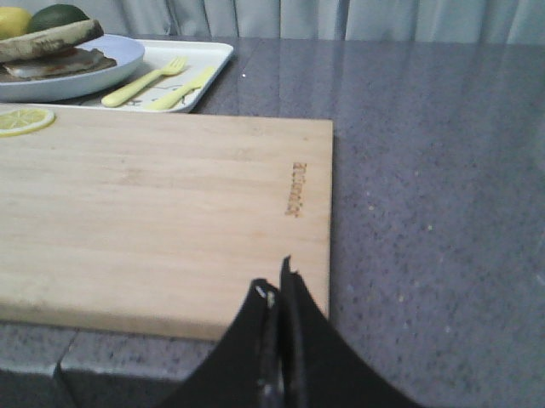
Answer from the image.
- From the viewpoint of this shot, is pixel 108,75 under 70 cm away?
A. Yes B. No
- A. Yes
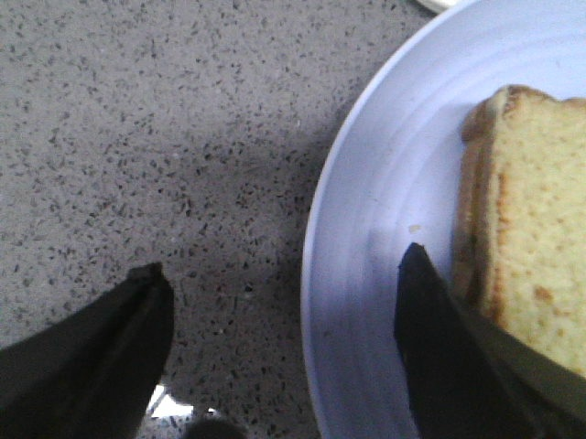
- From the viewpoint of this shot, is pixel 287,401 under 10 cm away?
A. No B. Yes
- A. No
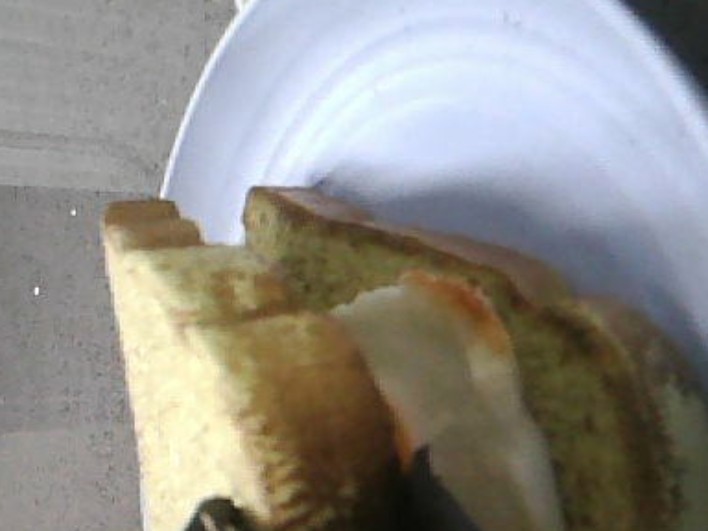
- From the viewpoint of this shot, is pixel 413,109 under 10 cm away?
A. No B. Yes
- A. No
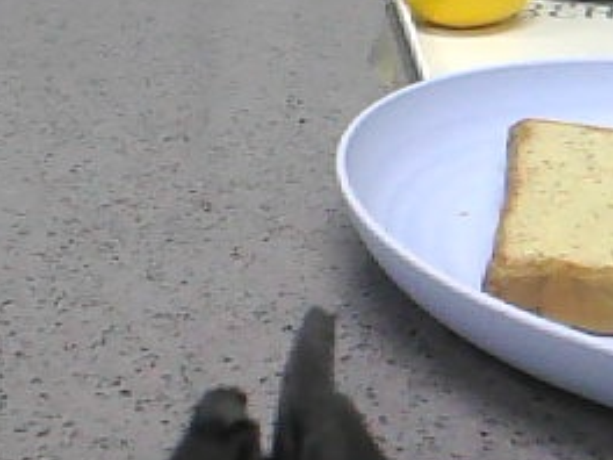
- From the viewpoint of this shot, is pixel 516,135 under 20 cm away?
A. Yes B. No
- B. No
